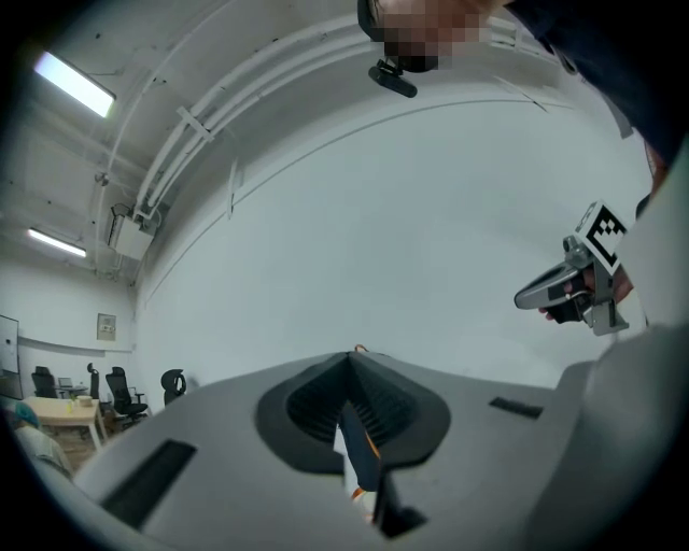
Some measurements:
Camera-to-spot at pixel [275, 301] range?
1) 122 cm
2) 62 cm
2
Estimate the distance that separates the spot at pixel [381, 153] and the spot at pixel [275, 301].
1) 26 cm
2) 46 cm
3) 79 cm
4) 138 cm
3
Estimate how far from the lens the spot at pixel [205, 258] is.
1) 180 cm
2) 363 cm
3) 89 cm
4) 730 cm
3
Estimate the distance from the camera to the spot at pixel [381, 153].
1) 33 cm
2) 115 cm
3) 62 cm
4) 214 cm
3
Find the distance between the spot at pixel [405, 231] and the camera.
1) 229 cm
2) 108 cm
3) 51 cm
4) 24 cm
3
When you look at this picture and think about how far things are from the camera, which would you say is nearer, the spot at pixel [376, 170] or the spot at pixel [458, 217]?
1) the spot at pixel [376, 170]
2) the spot at pixel [458, 217]
2
